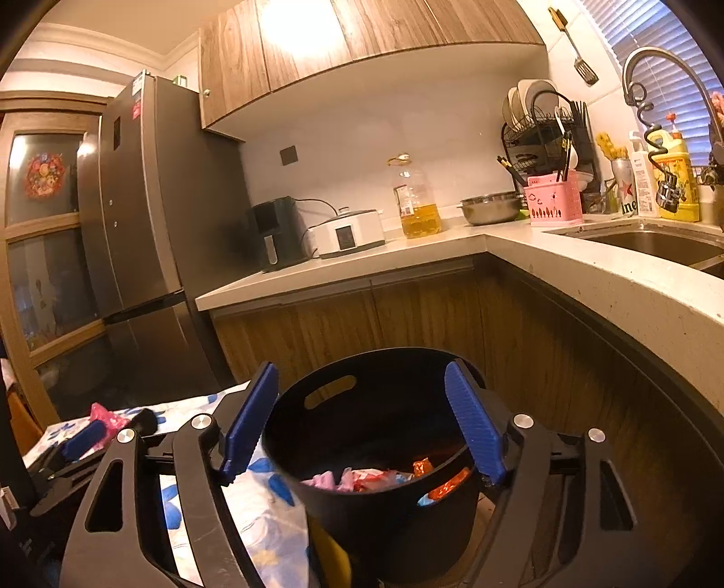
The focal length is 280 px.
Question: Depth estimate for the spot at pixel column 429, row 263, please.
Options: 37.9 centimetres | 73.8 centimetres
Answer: 73.8 centimetres

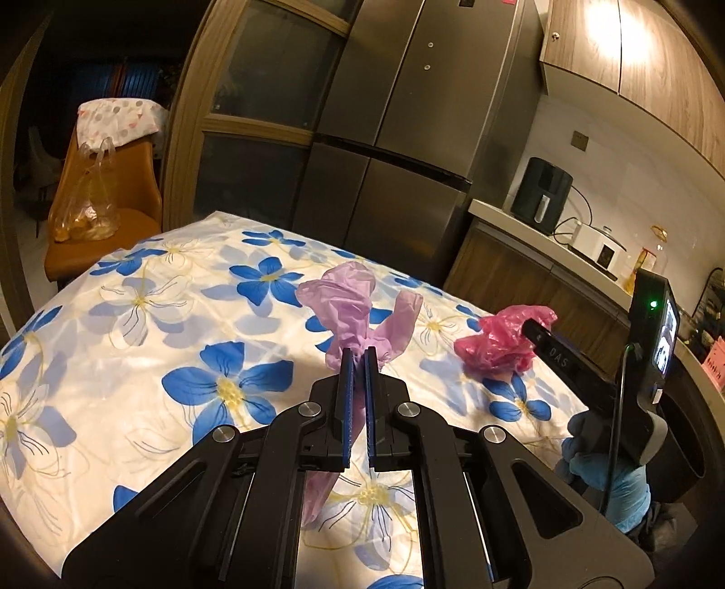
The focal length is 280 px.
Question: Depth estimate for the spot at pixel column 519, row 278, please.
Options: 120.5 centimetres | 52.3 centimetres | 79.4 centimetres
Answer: 79.4 centimetres

